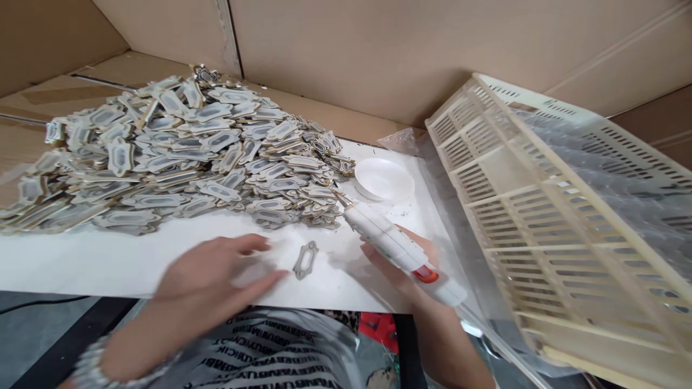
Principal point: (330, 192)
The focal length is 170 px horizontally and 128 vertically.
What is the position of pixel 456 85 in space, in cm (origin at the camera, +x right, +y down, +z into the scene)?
(29.9, -33.8, 40.3)

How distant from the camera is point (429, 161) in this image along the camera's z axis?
0.426 meters

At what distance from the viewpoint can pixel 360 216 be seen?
13.3 centimetres

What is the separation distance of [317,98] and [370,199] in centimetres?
40.7

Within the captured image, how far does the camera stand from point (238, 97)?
226 millimetres

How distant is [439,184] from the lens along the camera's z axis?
39.3 cm

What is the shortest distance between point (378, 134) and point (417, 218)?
0.354 m

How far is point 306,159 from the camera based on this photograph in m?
0.250

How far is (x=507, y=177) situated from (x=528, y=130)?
8.4cm

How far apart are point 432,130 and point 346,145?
217 millimetres

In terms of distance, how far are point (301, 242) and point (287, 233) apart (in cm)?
2.7

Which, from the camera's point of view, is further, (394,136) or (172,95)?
(394,136)

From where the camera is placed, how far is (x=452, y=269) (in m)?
0.281

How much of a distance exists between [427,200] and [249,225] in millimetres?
342

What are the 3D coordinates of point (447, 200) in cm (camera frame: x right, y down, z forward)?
(25.3, 2.3, 36.8)

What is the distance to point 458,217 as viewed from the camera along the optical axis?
0.344 meters

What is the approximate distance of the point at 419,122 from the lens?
49.7 cm

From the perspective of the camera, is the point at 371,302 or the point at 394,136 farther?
the point at 394,136

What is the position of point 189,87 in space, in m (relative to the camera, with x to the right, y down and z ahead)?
(-0.172, -0.171, 0.207)

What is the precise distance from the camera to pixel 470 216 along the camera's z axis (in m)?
0.284
